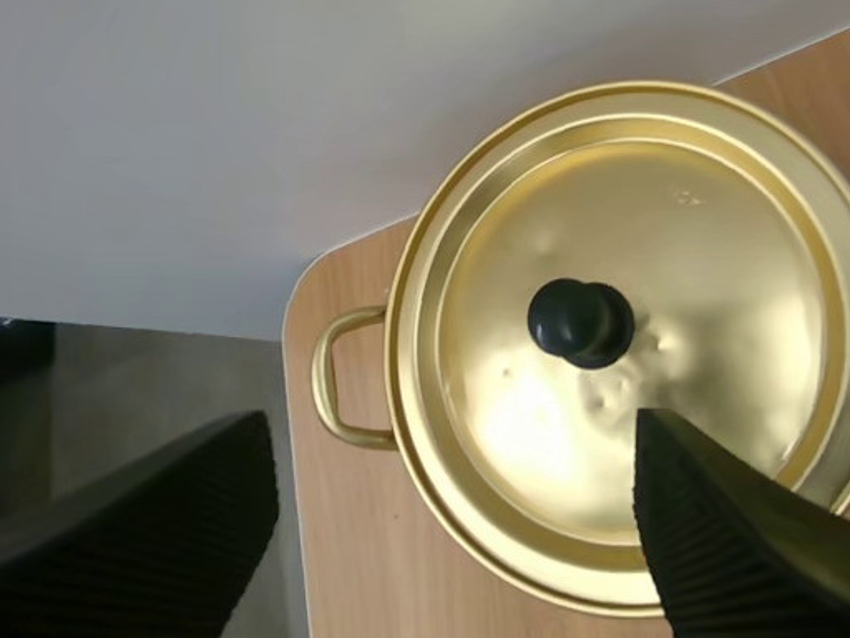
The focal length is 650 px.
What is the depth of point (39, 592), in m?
0.06
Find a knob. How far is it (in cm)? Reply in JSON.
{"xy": [580, 319], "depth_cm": 19.0}
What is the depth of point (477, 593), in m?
0.30
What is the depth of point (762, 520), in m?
0.07
